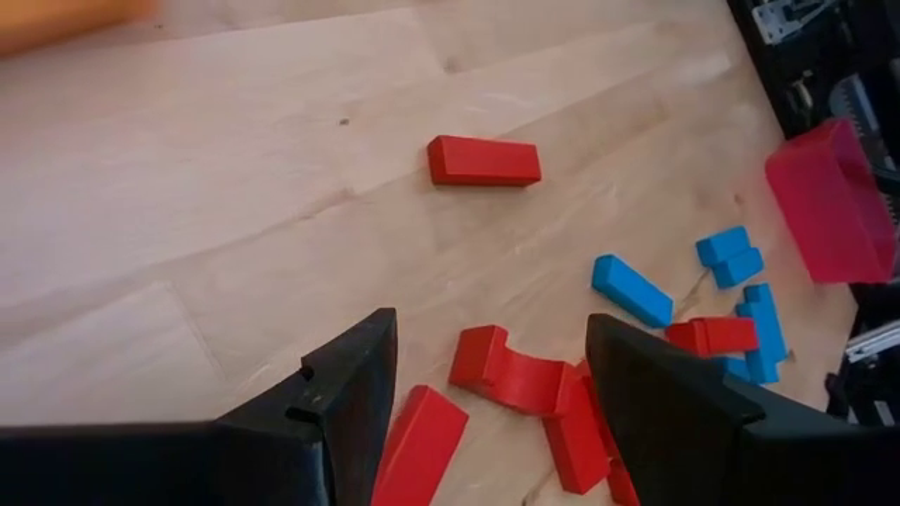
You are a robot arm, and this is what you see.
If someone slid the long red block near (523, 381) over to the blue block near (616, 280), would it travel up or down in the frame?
Up.
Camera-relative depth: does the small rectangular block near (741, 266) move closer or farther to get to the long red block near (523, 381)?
Closer.
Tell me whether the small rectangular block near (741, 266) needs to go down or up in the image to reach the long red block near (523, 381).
Down.
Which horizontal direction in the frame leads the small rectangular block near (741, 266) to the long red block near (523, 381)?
Left.
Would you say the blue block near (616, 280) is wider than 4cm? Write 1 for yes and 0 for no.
0
